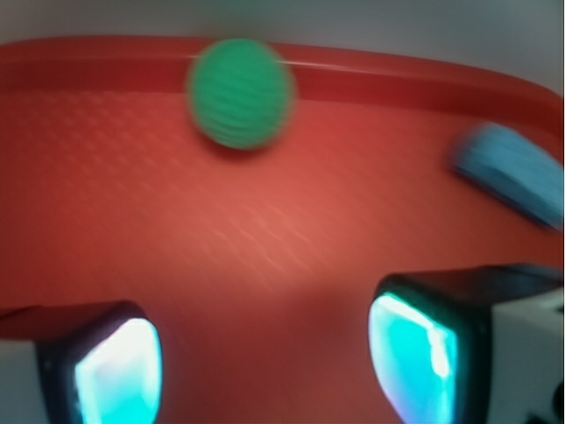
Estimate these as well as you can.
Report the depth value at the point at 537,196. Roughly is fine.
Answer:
0.13 meters.
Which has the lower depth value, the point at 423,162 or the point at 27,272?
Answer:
The point at 27,272.
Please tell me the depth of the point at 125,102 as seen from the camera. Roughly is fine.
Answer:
0.13 meters.
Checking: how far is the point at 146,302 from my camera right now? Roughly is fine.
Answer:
0.12 meters.
